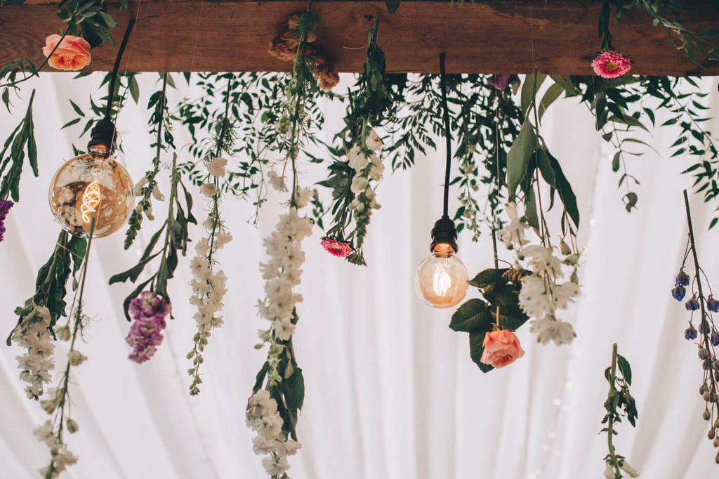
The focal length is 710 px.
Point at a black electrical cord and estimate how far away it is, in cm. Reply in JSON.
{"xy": [446, 129], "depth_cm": 113.8}
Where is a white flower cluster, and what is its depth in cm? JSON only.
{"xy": [541, 281], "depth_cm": 89.8}
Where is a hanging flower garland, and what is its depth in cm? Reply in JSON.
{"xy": [279, 290], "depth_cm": 90.1}
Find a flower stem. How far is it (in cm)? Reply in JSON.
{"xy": [611, 416], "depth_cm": 99.0}
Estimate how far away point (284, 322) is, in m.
0.886
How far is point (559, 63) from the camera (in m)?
1.246
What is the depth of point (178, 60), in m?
1.272
